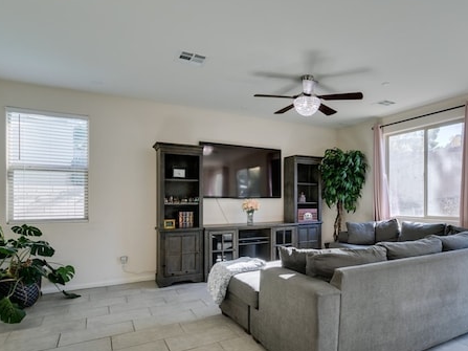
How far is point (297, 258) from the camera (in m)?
2.533
